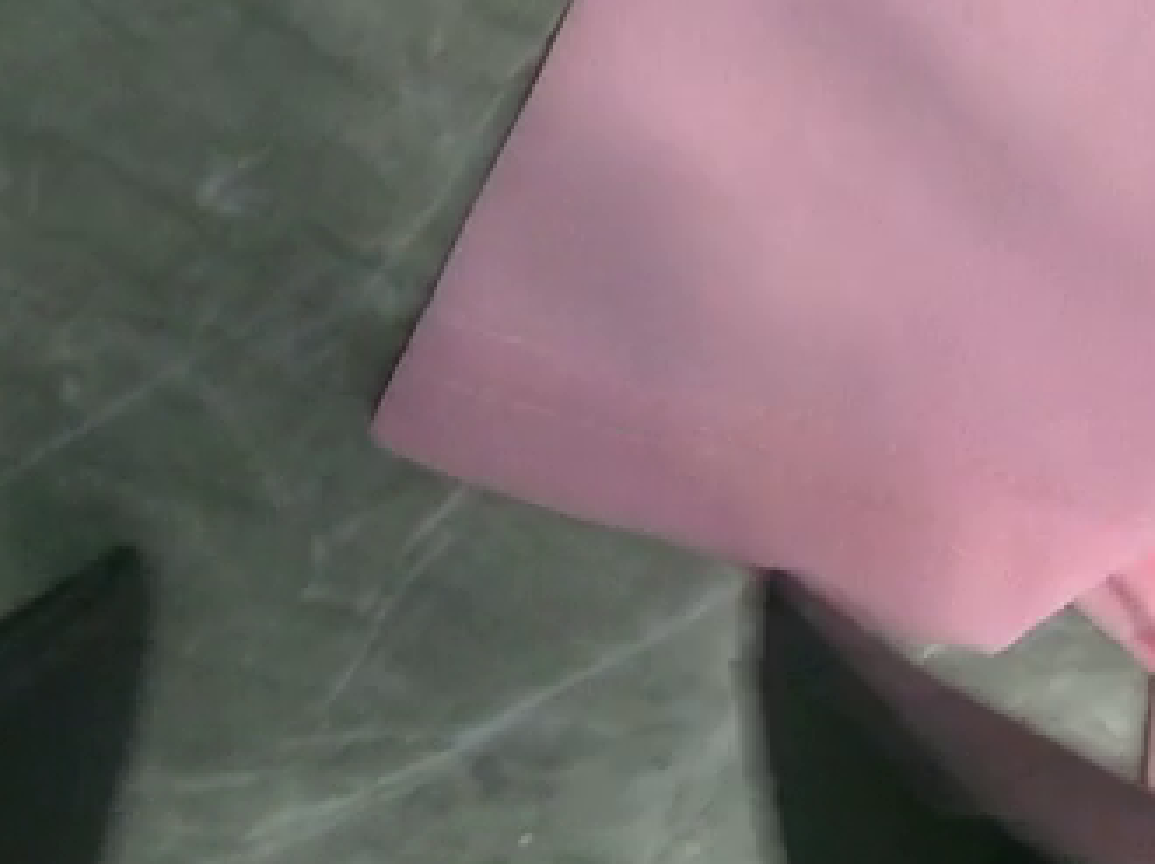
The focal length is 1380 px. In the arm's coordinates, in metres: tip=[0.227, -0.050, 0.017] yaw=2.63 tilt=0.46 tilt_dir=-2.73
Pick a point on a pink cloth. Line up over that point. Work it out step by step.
Pink cloth: at (1058, 176)
Where the gripper would land: (421, 537)
Offset right in the image ≈ 0.074 m
Offset up in the image ≈ 0.038 m
Image right, in the arm's axes = (cos(yaw), sin(yaw)) = (cos(2.63), sin(2.63)) = (-0.872, 0.490)
Image up, in the arm's axes = (-sin(yaw), cos(yaw)) = (-0.490, -0.872)
Move = offset right · image right + offset up · image up = 0.074 · (-0.872, 0.490) + 0.038 · (-0.490, -0.872) = (-0.083, 0.003) m
Target = tip + move = (0.227, -0.050) + (-0.083, 0.003) = (0.144, -0.047) m
Length of the move = √((-0.083)² + 0.003²) = 0.083 m
Lined up already (within 0.02 m)? 0.083 ≥ 0.02, so no
